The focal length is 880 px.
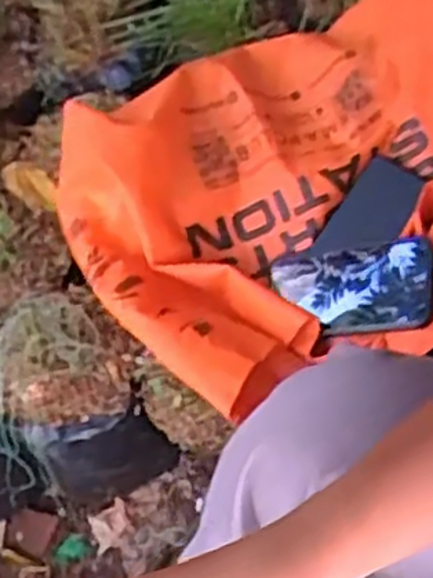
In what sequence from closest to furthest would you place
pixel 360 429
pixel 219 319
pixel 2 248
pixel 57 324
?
pixel 360 429 → pixel 219 319 → pixel 57 324 → pixel 2 248

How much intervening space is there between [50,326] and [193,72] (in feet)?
0.83

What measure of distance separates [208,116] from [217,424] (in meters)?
0.27

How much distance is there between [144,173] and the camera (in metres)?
0.78

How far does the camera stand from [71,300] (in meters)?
0.82

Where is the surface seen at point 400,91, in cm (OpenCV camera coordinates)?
(15.9, -16.6, 77.9)

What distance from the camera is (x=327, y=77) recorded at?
0.82 meters

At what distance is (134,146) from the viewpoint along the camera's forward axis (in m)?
0.77

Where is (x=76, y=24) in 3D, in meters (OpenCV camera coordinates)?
(-0.141, -0.267, 0.983)

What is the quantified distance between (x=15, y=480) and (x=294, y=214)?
14.38 inches

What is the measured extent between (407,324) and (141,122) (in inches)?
11.10

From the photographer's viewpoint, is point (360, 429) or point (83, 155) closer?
point (360, 429)

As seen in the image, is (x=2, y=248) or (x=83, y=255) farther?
(x=2, y=248)

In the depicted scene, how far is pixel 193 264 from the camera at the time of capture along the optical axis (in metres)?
0.76

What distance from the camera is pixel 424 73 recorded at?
766 millimetres

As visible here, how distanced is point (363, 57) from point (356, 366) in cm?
44.2

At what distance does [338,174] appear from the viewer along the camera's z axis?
769mm

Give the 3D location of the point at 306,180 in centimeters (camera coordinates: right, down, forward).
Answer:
(7.7, -9.0, 76.5)

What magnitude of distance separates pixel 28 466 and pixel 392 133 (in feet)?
1.47

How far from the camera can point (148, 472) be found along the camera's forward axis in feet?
2.84

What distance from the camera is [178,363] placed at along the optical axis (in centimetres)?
66.8

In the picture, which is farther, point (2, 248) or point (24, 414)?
point (2, 248)

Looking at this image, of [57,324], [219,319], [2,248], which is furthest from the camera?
[2,248]
